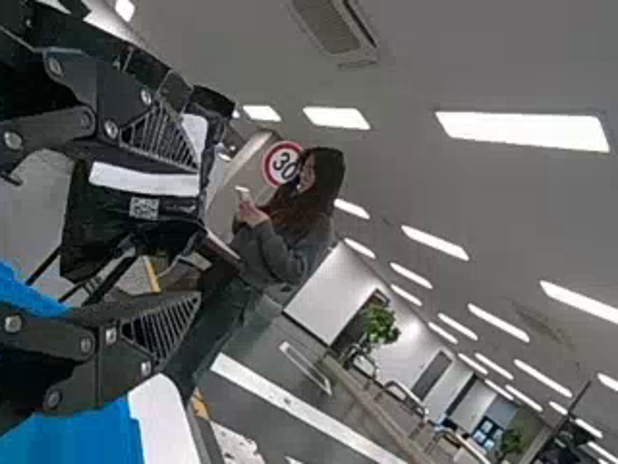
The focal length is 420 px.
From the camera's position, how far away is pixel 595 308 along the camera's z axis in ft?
12.018

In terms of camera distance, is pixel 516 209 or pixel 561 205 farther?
pixel 516 209

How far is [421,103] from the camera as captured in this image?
319.9cm

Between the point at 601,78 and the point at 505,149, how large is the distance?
1002 mm

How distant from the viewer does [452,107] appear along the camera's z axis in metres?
2.975

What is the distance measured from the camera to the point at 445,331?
7296mm

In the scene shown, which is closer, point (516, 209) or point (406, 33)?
point (406, 33)

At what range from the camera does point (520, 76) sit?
2.304 meters

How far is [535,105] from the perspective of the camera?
2.389 m

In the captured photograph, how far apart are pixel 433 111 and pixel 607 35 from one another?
1.460 m

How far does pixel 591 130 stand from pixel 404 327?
18.009 feet

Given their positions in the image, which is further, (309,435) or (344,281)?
(344,281)

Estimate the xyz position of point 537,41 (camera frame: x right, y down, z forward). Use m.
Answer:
(1.168, -0.972, 2.051)

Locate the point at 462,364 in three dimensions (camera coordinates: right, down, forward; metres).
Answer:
(2.666, 2.294, 7.098)

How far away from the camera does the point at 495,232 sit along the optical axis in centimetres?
400.0

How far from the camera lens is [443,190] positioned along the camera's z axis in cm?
408.6

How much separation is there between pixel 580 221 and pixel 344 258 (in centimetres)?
473.1
